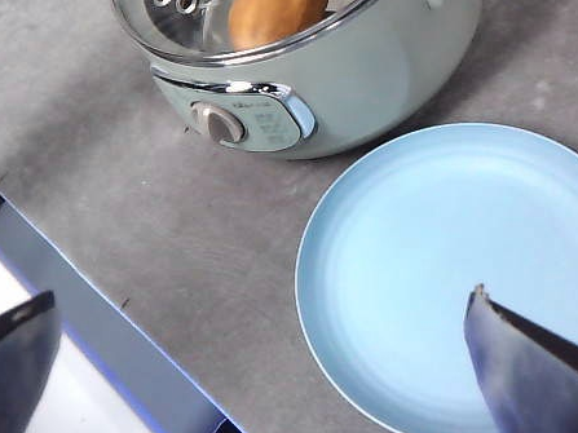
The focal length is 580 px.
Please say whether the steamer appears left or right of the plate @ x=462, y=261 in the photo. Left
Down or up in the picture: which way must the steamer go to end up at the plate @ x=462, y=261? Down
